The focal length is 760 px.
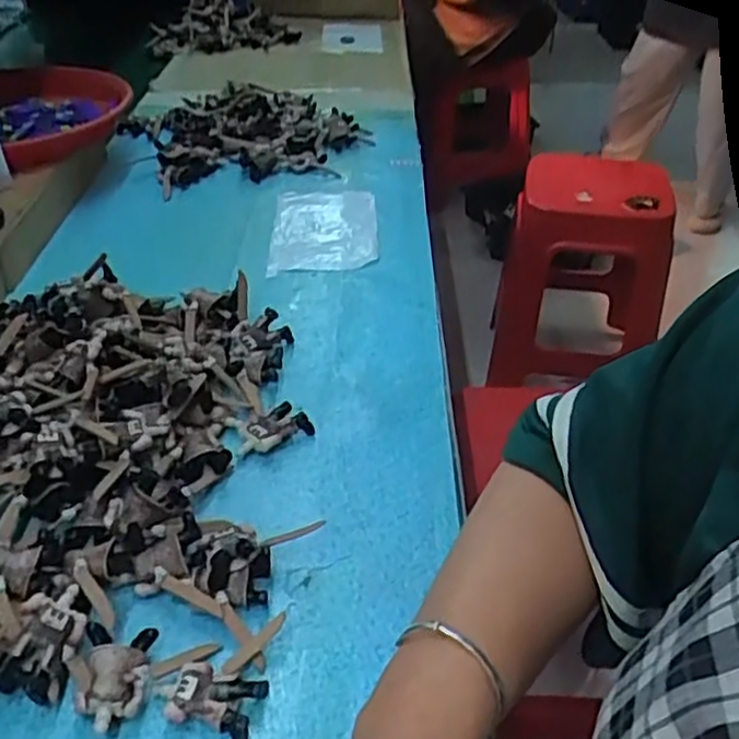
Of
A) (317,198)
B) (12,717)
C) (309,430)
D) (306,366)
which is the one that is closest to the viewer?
(12,717)

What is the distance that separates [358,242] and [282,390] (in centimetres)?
27.6

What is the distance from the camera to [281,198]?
96.3 cm

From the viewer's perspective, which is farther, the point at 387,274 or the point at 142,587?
the point at 387,274

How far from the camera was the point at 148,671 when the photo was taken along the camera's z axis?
16.32 inches

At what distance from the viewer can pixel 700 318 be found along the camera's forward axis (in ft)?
1.182

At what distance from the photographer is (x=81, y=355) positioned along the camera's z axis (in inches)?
22.89

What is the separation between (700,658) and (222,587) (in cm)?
28.4

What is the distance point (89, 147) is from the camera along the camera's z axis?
0.908 metres

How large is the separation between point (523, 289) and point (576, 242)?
18.0 cm

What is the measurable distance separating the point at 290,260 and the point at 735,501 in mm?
595

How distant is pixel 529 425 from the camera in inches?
18.76

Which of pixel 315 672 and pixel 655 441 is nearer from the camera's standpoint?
pixel 655 441

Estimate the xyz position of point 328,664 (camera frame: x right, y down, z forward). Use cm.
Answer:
(-2.4, 17.0, 44.0)

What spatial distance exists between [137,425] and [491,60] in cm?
224.5

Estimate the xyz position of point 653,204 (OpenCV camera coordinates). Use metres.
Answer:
(0.589, -0.341, 1.586)

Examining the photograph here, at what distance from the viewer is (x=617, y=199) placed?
5.583ft

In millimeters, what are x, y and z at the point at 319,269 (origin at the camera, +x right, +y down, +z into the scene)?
(-53, -107, 814)

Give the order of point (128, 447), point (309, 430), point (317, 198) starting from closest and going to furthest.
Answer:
1. point (128, 447)
2. point (309, 430)
3. point (317, 198)

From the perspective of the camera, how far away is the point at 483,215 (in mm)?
2497

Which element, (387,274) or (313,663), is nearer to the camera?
(313,663)

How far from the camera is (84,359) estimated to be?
0.577 meters

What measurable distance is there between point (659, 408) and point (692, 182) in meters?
2.543
